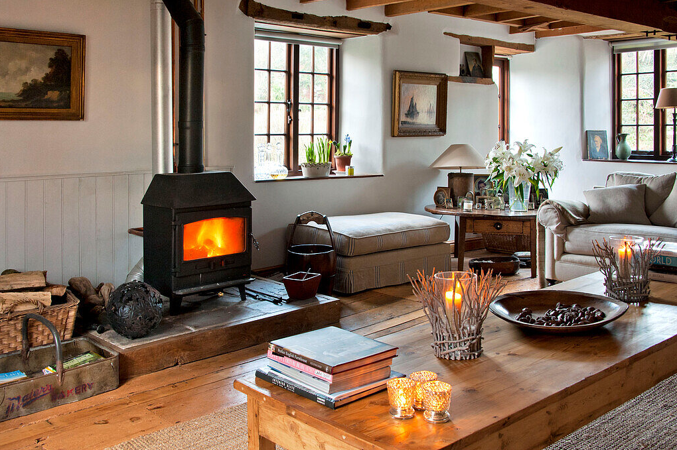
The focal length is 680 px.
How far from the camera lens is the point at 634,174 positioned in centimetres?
550

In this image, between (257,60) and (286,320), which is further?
(257,60)

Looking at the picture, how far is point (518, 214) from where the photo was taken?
5552 millimetres

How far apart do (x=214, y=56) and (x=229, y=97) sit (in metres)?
0.31

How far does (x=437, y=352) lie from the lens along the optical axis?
6.91 ft

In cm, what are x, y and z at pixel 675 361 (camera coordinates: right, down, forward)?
(121, 49, 242)

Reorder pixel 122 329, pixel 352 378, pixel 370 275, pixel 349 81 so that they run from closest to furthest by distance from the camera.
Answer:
pixel 352 378
pixel 122 329
pixel 370 275
pixel 349 81

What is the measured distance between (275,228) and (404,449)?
408 cm

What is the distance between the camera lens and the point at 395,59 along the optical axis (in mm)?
6222

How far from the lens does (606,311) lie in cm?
253

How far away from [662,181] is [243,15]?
11.4ft

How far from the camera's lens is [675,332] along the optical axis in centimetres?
242

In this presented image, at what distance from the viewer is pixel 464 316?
204 centimetres

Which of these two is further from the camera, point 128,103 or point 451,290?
point 128,103

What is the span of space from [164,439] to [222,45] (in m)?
3.14

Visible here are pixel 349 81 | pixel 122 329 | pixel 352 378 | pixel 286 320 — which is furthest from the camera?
pixel 349 81

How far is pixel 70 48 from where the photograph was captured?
4.19 metres

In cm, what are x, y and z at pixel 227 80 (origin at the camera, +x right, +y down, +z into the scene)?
(-83, -107, 503)

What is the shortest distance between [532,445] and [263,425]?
72cm

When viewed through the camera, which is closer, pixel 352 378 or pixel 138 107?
pixel 352 378

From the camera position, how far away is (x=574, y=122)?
760cm

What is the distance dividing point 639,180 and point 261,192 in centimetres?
301

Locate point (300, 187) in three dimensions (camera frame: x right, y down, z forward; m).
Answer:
(-0.32, -0.31, 5.63)
